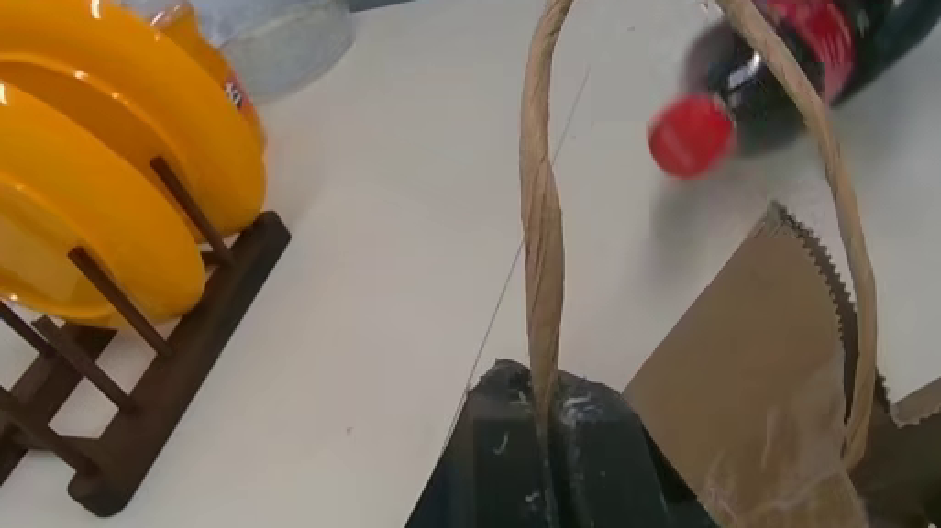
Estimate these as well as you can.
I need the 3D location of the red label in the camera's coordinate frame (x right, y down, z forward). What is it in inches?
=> 5.1, -5.1, 11.2
